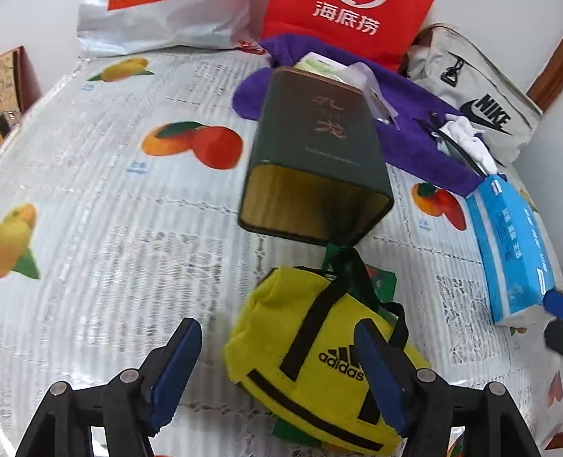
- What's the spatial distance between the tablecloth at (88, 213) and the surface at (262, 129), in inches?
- 5.0 inches
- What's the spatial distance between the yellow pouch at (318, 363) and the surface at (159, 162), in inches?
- 6.8 inches
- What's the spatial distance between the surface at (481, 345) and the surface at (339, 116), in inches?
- 8.7 inches
